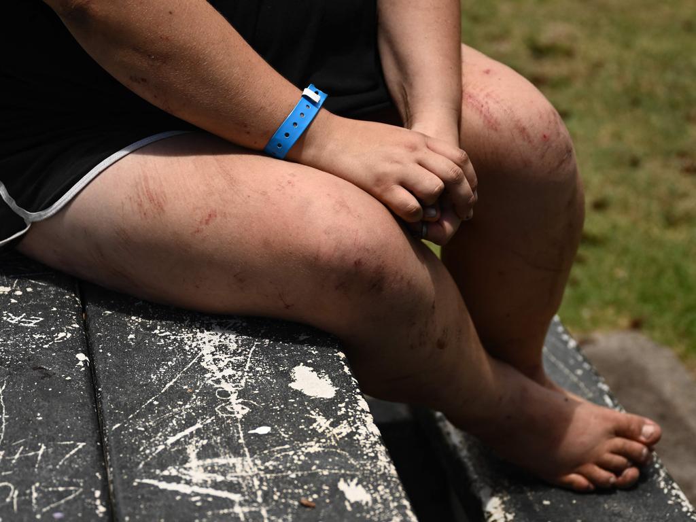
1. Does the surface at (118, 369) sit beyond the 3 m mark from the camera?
No.
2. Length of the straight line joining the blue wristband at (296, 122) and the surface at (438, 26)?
0.24 m.
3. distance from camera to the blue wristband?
1.33 m.
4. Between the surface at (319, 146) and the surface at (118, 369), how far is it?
0.30 m.
